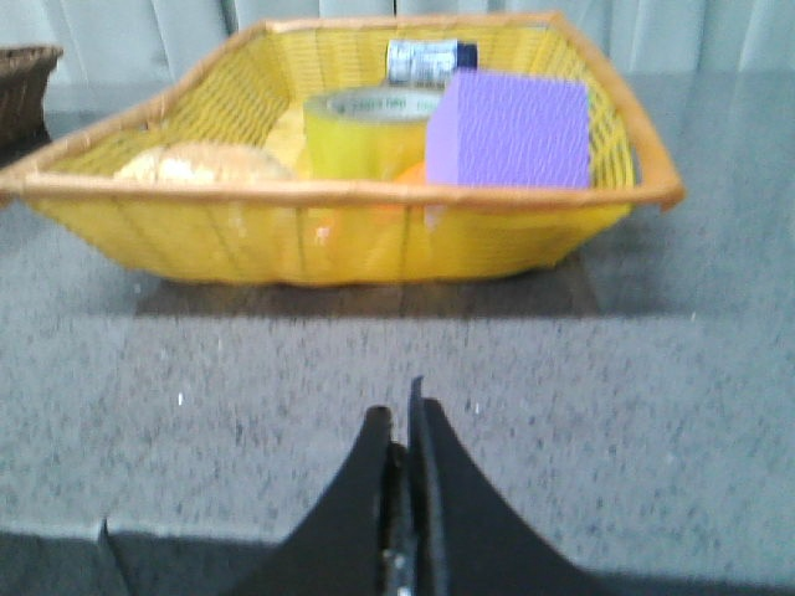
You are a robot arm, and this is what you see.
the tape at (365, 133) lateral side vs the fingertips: Left.
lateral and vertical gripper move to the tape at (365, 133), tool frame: Left: 2.1 cm and up: 2.9 cm.
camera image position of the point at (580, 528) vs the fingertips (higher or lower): Lower.
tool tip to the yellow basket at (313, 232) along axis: 15.8 cm.
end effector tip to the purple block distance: 18.1 cm.
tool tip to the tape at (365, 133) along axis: 25.8 cm.
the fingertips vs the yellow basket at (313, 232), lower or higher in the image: Lower.
